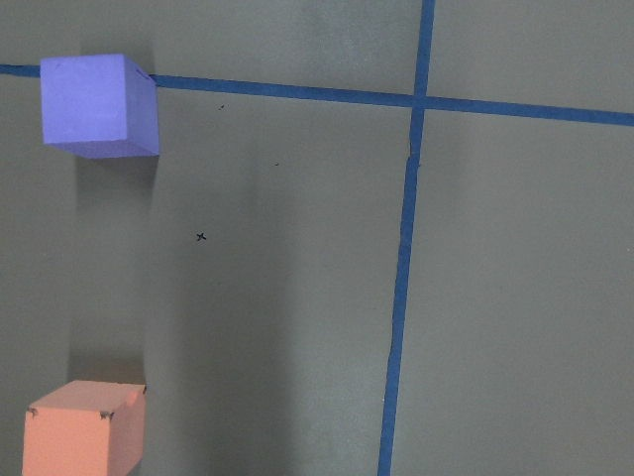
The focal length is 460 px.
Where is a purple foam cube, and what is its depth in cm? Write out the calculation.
Pixel: (99, 103)
Edge pixels: (41, 109), (156, 104)
Span in pixels = sqrt((156 - 41)^2 + (109 - 104)^2) = 115 px
Physical span: about 8.1 cm
Distance = focal length * physical span / span in pixels = 460 * 8.1 / 115 = 32.4 cm
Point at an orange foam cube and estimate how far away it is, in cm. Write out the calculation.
Pixel: (85, 431)
Edge pixels: (24, 428), (144, 428)
Span in pixels = 144 - 24 = 120 px
Physical span: about 8.6 cm
Distance = focal length * physical span / span in pixels = 460 * 8.6 / 120 = 33.0 cm
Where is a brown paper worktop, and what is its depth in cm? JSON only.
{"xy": [515, 297], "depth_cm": 36.8}
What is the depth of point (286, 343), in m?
0.371
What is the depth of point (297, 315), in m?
0.371
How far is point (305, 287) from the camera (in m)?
0.371
